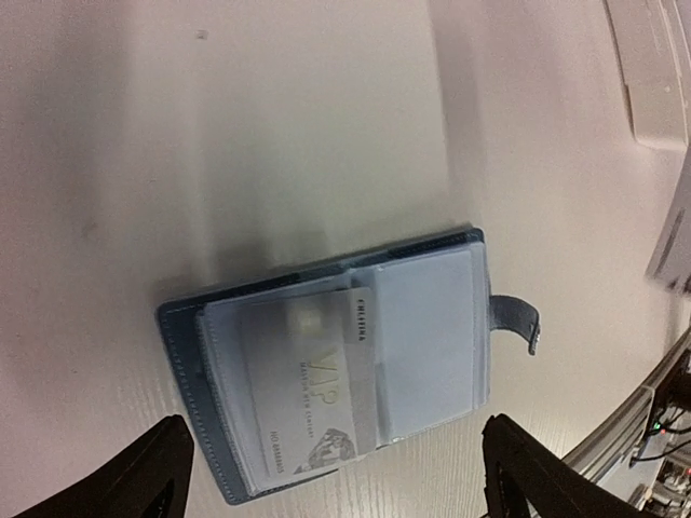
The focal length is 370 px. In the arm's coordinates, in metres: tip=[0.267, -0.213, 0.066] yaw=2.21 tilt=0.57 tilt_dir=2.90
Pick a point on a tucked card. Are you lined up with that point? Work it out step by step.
Tucked card: at (313, 394)
Going straight down, the gripper lands at: (273, 370)
Gap right in the picture ≈ 0.018 m
Gap up in the picture ≈ -0.015 m
Picture right, in the arm's axes = (cos(yaw), sin(yaw)) = (cos(2.21), sin(2.21)) = (-0.597, 0.803)
Picture up, in the arm's axes = (-sin(yaw), cos(yaw)) = (-0.803, -0.597)
Move = gap right · picture right + gap up · picture up = 0.018 · (-0.597, 0.803) + (-0.015) · (-0.803, -0.597) = (0.001, 0.023) m
Target = tip + move = (0.267, -0.213) + (0.001, 0.023) = (0.268, -0.190) m
Length of the move = √(0.001² + 0.023²) = 0.023 m
Lined up (within 0.02 m)? 0.023 ≥ 0.02, so no
